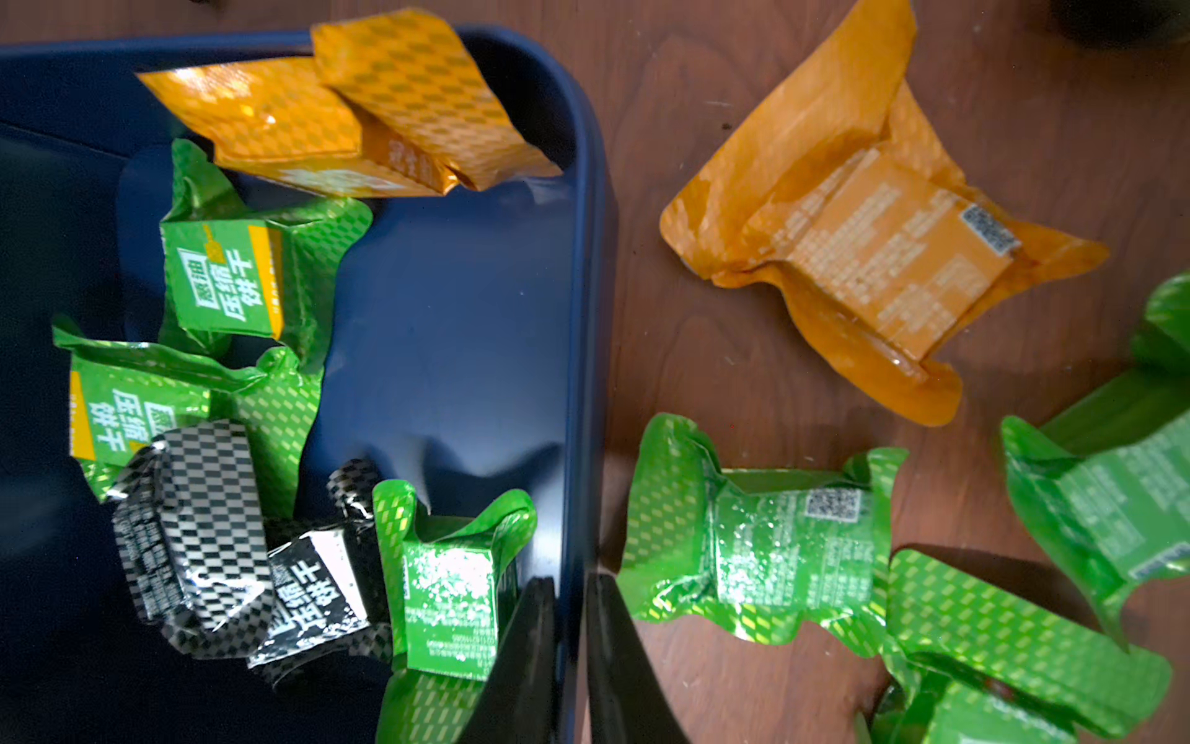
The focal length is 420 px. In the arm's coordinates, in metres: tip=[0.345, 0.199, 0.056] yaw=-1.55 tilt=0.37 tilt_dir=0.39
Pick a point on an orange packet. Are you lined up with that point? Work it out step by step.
Orange packet: pixel (832, 205)
Going straight down, the gripper lands at: (601, 516)
Gap right in the image ≈ 0.058 m
Gap up in the image ≈ 0.087 m
Image right, in the arm's axes = (cos(yaw), sin(yaw)) = (cos(-1.55), sin(-1.55)) = (0.021, -1.000)
Image up, in the arm's axes = (-sin(yaw), cos(yaw)) = (1.000, 0.021)
Move = gap right · image right + gap up · image up = 0.058 · (0.021, -1.000) + 0.087 · (1.000, 0.021) = (0.088, -0.056) m
Target = tip + move = (0.345, 0.199) + (0.088, -0.056) = (0.433, 0.143) m
Length of the move = √(0.088² + (-0.056)²) = 0.104 m
Lined up (within 0.02 m)? 0.104 ≥ 0.02, so no
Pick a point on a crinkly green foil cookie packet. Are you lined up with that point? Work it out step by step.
Crinkly green foil cookie packet: pixel (1001, 673)
Going straight down, the gripper lands at: (601, 516)
Gap right in the image ≈ 0.111 m
Gap up in the image ≈ -0.028 m
Image right, in the arm's axes = (cos(yaw), sin(yaw)) = (cos(-1.55), sin(-1.55)) = (0.021, -1.000)
Image up, in the arm's axes = (-sin(yaw), cos(yaw)) = (1.000, 0.021)
Move = gap right · image right + gap up · image up = 0.111 · (0.021, -1.000) + (-0.028) · (1.000, 0.021) = (-0.026, -0.112) m
Target = tip + move = (0.345, 0.199) + (-0.026, -0.112) = (0.319, 0.087) m
Length of the move = √((-0.026)² + (-0.112)²) = 0.115 m
Lined up (within 0.02 m)? 0.115 ≥ 0.02, so no
